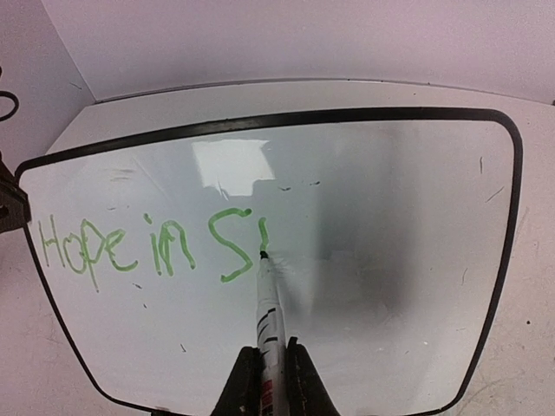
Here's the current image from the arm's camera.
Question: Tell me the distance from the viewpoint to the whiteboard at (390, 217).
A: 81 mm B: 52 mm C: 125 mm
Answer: C: 125 mm

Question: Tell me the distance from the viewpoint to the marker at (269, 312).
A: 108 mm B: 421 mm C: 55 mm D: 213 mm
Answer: A: 108 mm

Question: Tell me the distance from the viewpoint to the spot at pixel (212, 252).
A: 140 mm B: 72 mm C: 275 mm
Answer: A: 140 mm

